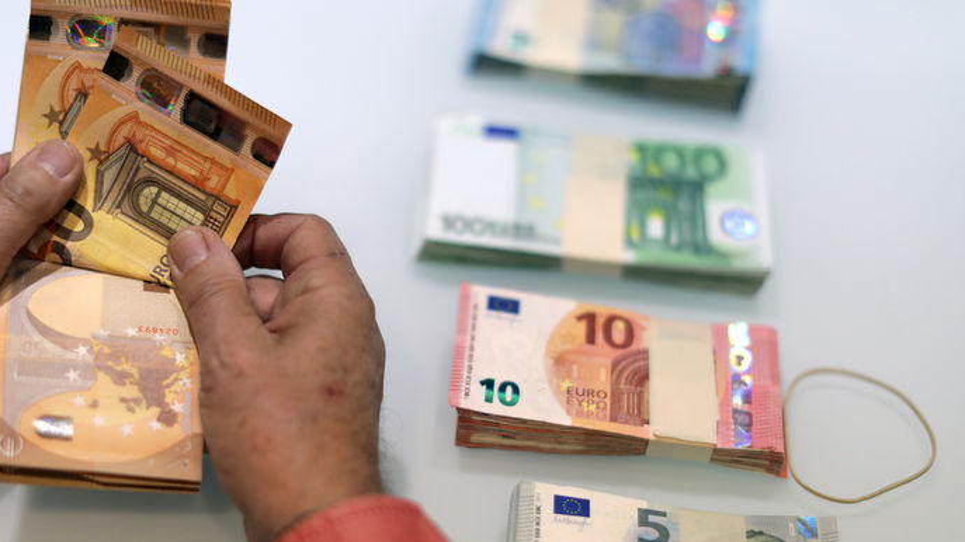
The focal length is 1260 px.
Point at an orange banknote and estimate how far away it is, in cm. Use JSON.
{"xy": [613, 382], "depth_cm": 48.9}
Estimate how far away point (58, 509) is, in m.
0.45
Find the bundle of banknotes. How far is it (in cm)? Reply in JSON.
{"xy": [120, 226], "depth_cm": 44.5}
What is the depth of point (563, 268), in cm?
53.2
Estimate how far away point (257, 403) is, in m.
0.40
